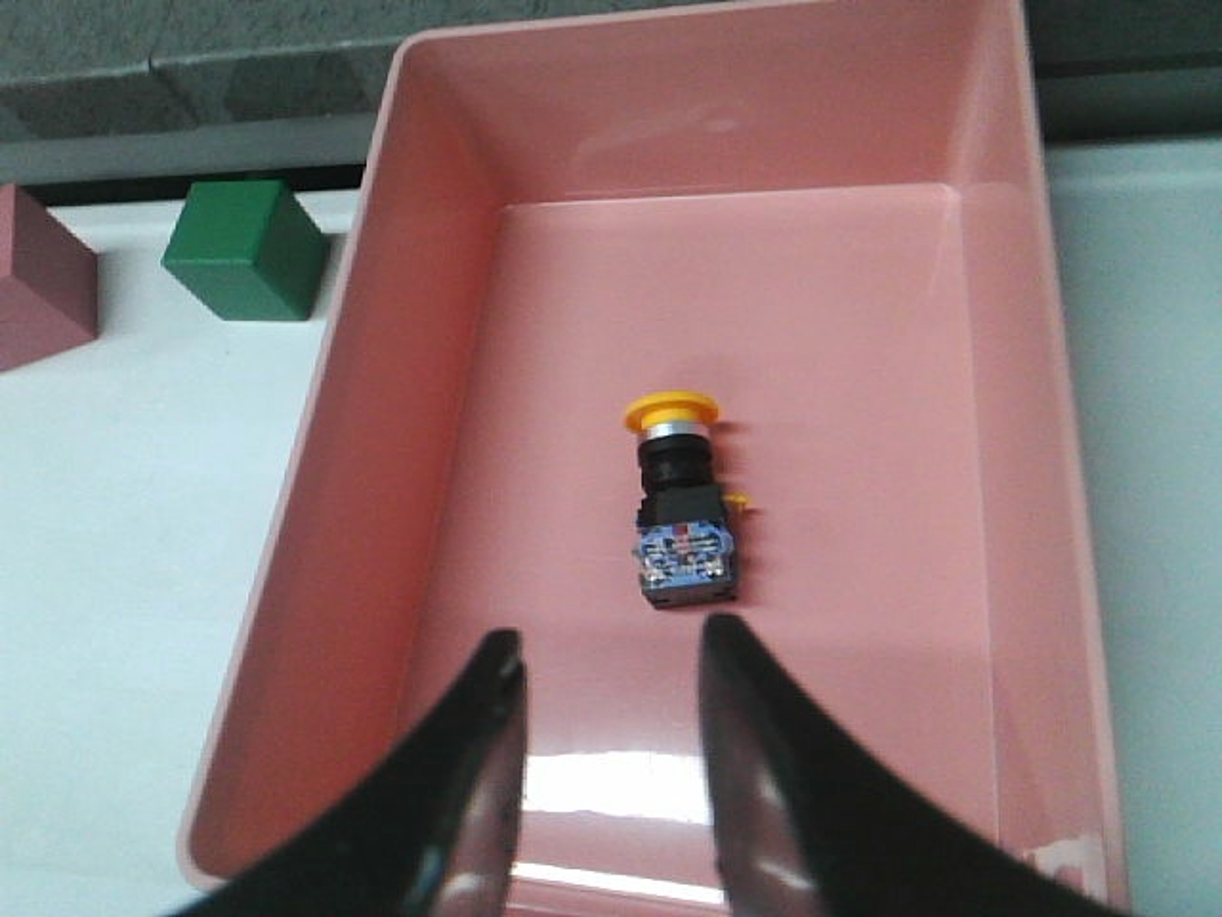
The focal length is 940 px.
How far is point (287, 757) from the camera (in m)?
0.30
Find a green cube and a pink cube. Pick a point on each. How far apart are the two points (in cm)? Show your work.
Green cube: at (243, 249), depth ≈ 42.7 cm
Pink cube: at (48, 268), depth ≈ 46.7 cm
Offset in the image plane ≈ 11.1 cm
Depth offset = 46.7 - 42.7 = 4.0 cm
Straight-line distance = √(offset in the image plane² + depth offset²) = √(11.1² + 4.0²) = 11.8 cm
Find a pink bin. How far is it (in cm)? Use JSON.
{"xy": [774, 209], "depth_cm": 43.4}
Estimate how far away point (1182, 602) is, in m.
0.33
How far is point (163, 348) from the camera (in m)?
0.48
